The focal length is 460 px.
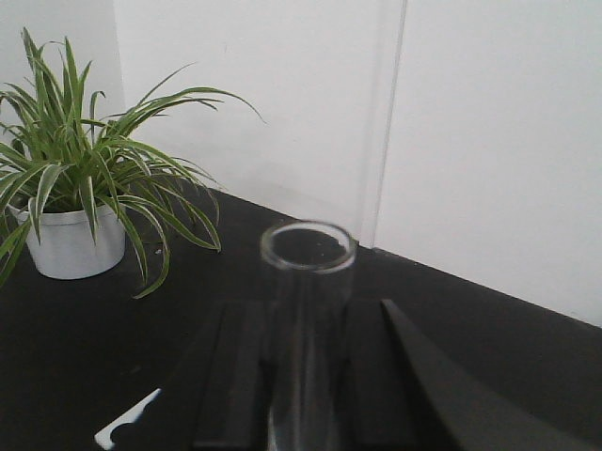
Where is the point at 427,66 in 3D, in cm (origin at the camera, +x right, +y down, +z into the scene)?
(20.2, -23.2, 75.5)

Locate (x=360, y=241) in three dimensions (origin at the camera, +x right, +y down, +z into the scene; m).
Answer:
(0.118, 0.062, 0.931)

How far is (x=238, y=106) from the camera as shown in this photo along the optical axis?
1010mm

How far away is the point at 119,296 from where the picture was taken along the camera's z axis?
0.734 meters

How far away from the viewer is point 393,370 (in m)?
0.088

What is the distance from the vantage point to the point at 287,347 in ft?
0.323

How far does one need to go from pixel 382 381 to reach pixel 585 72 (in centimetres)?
70.0

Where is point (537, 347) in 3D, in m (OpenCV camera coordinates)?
(0.342, 0.200, 0.683)

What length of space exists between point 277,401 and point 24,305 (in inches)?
28.85

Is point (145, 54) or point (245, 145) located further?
point (145, 54)

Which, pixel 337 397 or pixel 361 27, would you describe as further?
pixel 361 27

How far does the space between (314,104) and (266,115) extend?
0.123 m

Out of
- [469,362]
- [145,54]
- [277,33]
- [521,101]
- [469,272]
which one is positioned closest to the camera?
[469,362]

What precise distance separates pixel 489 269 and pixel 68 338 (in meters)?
0.667

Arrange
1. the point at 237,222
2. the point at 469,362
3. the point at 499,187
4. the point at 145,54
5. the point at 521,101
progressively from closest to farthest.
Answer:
the point at 469,362 < the point at 521,101 < the point at 499,187 < the point at 237,222 < the point at 145,54

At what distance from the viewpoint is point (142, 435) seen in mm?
68

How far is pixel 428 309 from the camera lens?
2.454 ft

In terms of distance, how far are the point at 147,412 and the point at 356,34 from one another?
81.0 centimetres

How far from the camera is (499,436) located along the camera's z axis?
2.52 inches

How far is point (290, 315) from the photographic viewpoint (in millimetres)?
100

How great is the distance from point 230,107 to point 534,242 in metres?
0.655

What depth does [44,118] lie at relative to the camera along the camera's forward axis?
72.2 cm

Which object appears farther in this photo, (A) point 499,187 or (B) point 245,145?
(B) point 245,145
